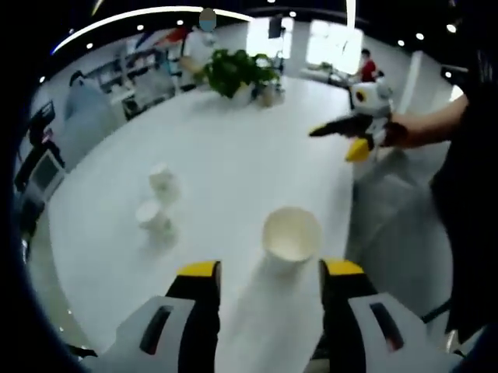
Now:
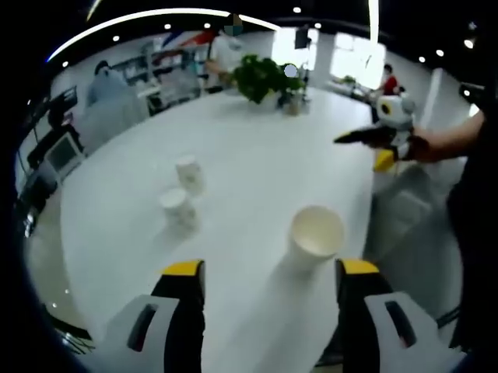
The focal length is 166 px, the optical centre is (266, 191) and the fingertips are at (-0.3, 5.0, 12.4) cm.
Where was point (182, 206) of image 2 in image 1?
[157, 218]
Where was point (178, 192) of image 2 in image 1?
[152, 204]
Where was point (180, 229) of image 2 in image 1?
[158, 241]
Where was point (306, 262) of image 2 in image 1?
[284, 265]
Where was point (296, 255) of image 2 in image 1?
[273, 260]
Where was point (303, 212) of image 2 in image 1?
[275, 215]
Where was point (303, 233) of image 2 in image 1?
[277, 238]
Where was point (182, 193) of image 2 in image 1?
[156, 204]
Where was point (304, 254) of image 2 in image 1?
[279, 260]
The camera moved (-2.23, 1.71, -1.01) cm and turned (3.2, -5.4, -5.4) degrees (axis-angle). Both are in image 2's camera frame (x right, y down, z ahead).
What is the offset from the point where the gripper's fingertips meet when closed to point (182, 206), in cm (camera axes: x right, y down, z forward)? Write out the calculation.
In image 1: (157, 218)
Lens distortion: too large to triangulate
Estimated depth ≈ 23.5 cm
Right of the camera ≈ -13.1 cm
Down from the camera ≈ 2.4 cm
From the fingertips = (right, down, depth) - fingertips = (-13.1, 2.4, 23.5) - (-0.3, 5.0, 12.4) = (-12.8, -2.6, 11.1) cm
Between the fingers? no
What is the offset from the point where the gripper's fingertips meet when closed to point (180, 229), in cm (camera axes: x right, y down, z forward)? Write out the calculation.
In image 1: (158, 241)
Lens distortion: too large to triangulate
Estimated depth ≈ 25.9 cm
Right of the camera ≈ -15.2 cm
Down from the camera ≈ 6.8 cm
From the fingertips = (right, down, depth) - fingertips = (-15.2, 6.8, 25.9) - (-0.3, 5.0, 12.4) = (-14.9, 1.8, 13.5) cm
Between the fingers? no
